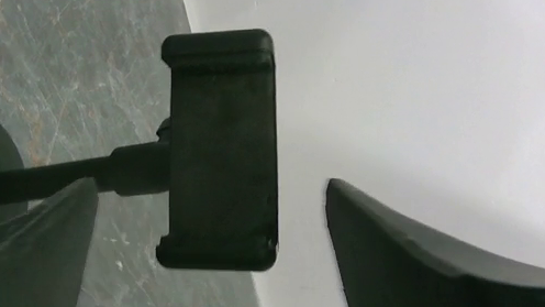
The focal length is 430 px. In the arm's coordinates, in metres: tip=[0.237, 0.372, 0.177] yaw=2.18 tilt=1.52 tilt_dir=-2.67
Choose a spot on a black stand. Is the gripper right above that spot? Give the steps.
Black stand: at (220, 139)
Where the gripper would land: (210, 187)
Gap right in the picture ~ -0.011 m (measured parallel to the ground, though from here the point appears right of the landing spot)
Gap up in the picture ~ 0.011 m
Picture right, in the arm's axes = (cos(yaw), sin(yaw)) = (cos(2.18), sin(2.18)) = (-0.572, 0.820)
Picture up, in the arm's axes = (-sin(yaw), cos(yaw)) = (-0.820, -0.572)
Move = gap right * picture right + gap up * picture up = -0.011 * (-0.572, 0.820) + 0.011 * (-0.820, -0.572) = (-0.003, -0.015) m
Goal = tip + move = (0.237, 0.372) + (-0.003, -0.015) = (0.234, 0.357) m
Distance to move = sqrt((-0.003)**2 + (-0.015)**2) = 0.015 m
Lined up (within 0.02 m)? 0.015 < 0.02, so yes
